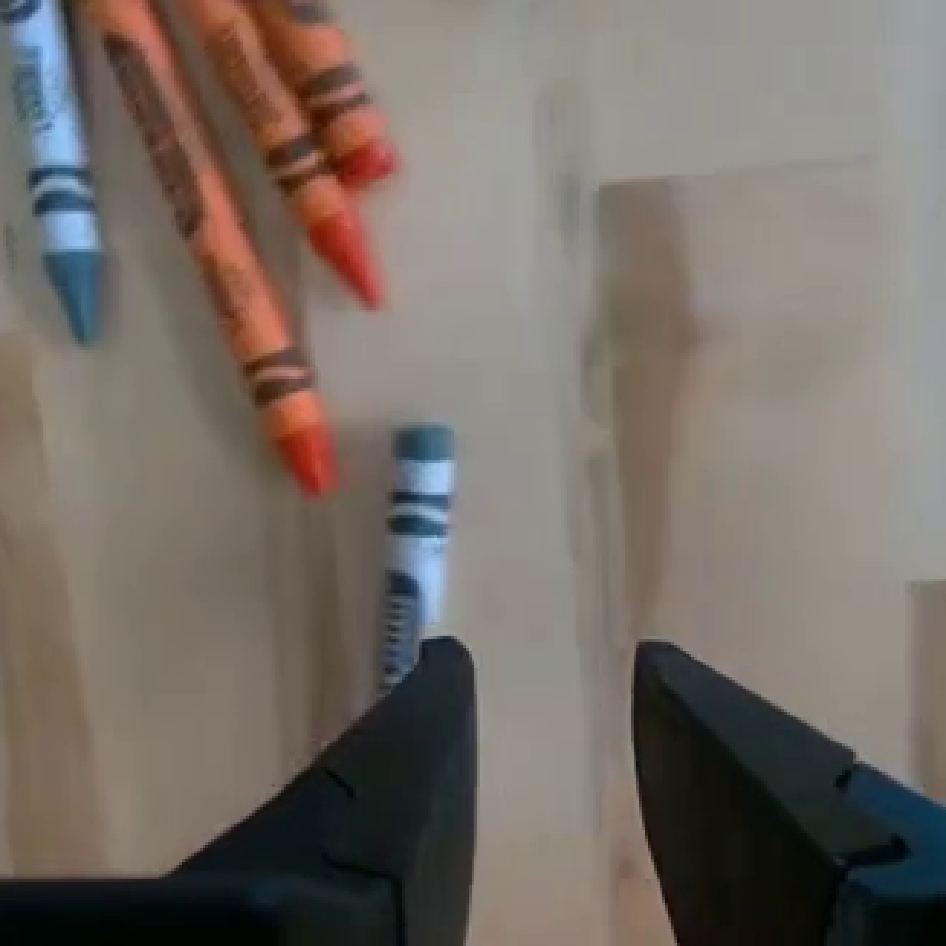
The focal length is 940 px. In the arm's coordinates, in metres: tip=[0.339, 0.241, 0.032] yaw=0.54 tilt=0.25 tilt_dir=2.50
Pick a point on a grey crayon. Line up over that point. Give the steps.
Grey crayon: at (412, 551)
Spot straight below the gripper: (570, 609)
Error right in the image ~ -0.023 m
Error up in the image ~ 0.009 m
Image right, in the arm's axes = (cos(yaw), sin(yaw)) = (cos(0.54), sin(0.54)) = (0.858, 0.514)
Image up, in the arm's axes = (-sin(yaw), cos(yaw)) = (-0.514, 0.858)
Move = error right * image right + error up * image up = -0.023 * (0.858, 0.514) + 0.009 * (-0.514, 0.858) = (-0.024, -0.004) m
New position = tip + move = (0.339, 0.241) + (-0.024, -0.004) = (0.315, 0.237) m
Distance to move = sqrt((-0.024)**2 + (-0.004)**2) = 0.024 m
Lined up before the move (within 0.02 m)? 0.024 >= 0.02, so no
